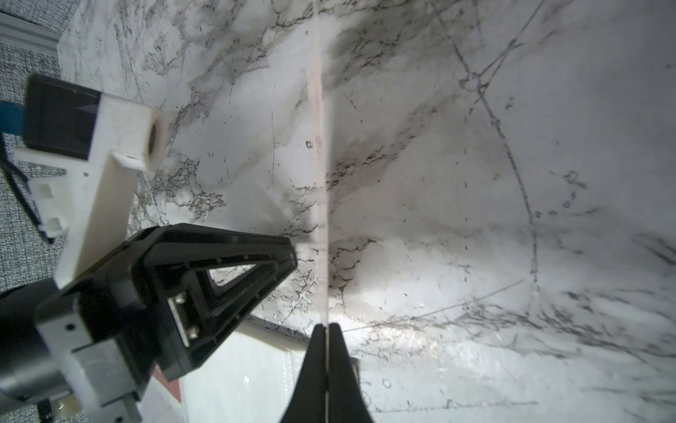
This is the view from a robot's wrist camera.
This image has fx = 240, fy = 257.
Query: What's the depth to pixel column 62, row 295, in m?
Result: 0.094 metres
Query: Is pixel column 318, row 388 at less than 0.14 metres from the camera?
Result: yep
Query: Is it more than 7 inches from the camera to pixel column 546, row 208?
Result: nope
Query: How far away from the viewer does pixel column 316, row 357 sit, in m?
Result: 0.074 metres
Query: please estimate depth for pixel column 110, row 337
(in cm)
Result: 9.3 centimetres
